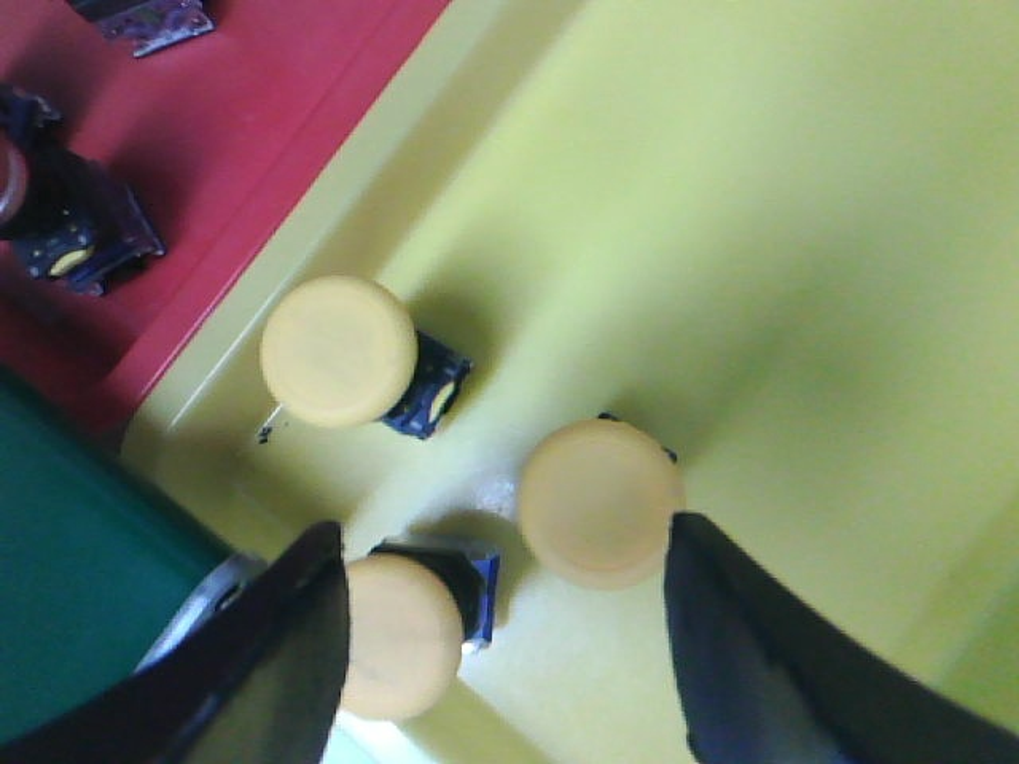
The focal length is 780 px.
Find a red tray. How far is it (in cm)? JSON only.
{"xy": [220, 126], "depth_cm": 28.1}
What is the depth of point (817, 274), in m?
0.247
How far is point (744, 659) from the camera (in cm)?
8.4
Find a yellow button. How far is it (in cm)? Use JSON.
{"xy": [338, 341], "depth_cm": 18.5}
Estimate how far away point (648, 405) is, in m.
0.250
